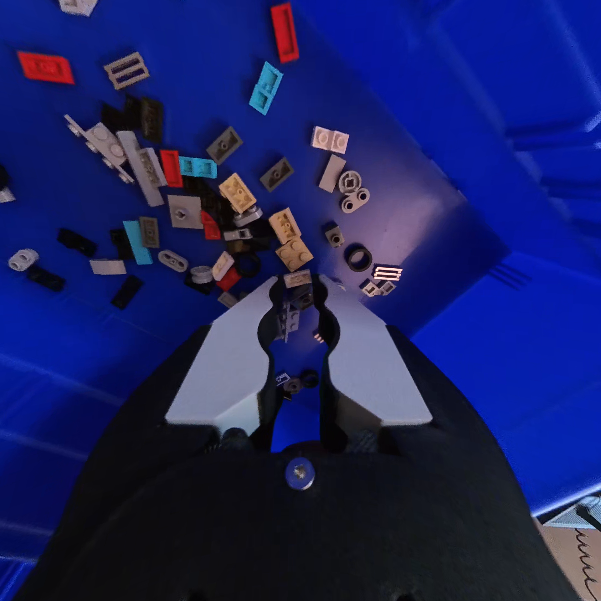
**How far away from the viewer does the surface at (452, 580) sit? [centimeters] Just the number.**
3.9

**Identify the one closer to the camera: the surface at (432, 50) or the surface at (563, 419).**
surface at (432, 50)

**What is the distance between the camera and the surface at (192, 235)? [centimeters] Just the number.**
13.8

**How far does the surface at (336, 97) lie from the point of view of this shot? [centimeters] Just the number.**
11.2

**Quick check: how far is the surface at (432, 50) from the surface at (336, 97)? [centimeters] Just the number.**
4.7

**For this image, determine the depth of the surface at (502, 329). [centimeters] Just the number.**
13.7

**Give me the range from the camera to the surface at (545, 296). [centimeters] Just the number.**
12.7

